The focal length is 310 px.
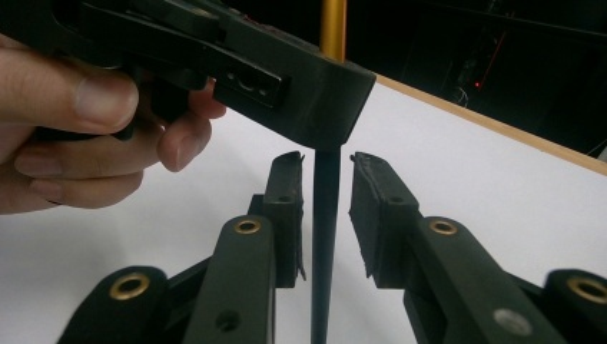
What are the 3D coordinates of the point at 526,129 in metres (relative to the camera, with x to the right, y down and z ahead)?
(1.068, -0.201, 1.479)

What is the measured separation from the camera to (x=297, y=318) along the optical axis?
168mm

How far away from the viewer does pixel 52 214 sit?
0.214 m

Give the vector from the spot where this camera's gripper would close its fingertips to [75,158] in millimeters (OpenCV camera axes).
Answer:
(-101, -12, 13)

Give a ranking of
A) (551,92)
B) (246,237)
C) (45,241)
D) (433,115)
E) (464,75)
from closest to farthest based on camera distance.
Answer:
(246,237) < (45,241) < (433,115) < (551,92) < (464,75)

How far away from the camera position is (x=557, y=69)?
136.8cm

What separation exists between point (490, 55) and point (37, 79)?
207.6 centimetres

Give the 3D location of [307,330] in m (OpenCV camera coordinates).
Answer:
(0.002, 0.083, 0.162)

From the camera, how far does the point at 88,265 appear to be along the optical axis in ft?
0.600

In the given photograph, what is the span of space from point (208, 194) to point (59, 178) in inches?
4.74

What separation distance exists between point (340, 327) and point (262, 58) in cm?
14.4

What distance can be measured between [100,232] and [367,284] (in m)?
0.176

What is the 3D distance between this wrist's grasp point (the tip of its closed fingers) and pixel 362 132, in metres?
0.258

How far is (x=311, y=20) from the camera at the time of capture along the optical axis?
136.8 centimetres

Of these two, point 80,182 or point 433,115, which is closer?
point 80,182

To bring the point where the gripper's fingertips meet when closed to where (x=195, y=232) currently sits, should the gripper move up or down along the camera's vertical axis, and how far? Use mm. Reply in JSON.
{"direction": "down", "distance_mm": 35}

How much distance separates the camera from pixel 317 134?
0.268 ft

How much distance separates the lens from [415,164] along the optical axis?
31.1cm

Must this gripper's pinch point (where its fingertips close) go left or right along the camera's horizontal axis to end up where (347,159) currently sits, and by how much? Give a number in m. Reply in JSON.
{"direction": "right", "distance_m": 0.035}

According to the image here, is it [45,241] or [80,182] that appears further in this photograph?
[45,241]

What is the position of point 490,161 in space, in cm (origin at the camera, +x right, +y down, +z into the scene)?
(20.0, -1.1, 33.0)

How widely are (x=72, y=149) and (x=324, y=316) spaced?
0.119 meters

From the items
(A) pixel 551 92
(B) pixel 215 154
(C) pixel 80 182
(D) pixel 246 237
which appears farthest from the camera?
(A) pixel 551 92

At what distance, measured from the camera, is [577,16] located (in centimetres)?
120.4

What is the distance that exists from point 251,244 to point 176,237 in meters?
0.165

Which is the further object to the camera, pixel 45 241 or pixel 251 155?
pixel 251 155

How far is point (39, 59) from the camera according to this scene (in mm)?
92
